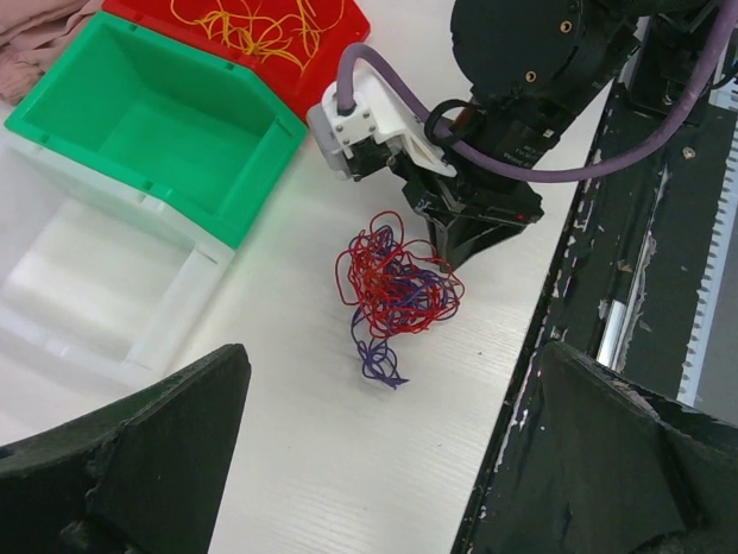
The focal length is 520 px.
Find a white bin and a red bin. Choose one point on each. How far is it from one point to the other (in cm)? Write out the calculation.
White bin: at (46, 246), depth ≈ 42.2 cm
Red bin: at (298, 86), depth ≈ 42.1 cm
Offset in the image plane ≈ 24.7 cm
Depth offset = 42.2 - 42.1 = 0.1 cm
Total distance = √(offset in the image plane² + depth offset²) = √(24.7² + 0.1²) = 24.7 cm
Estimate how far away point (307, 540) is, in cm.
36.1
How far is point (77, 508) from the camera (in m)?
0.07
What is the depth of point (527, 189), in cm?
32.5
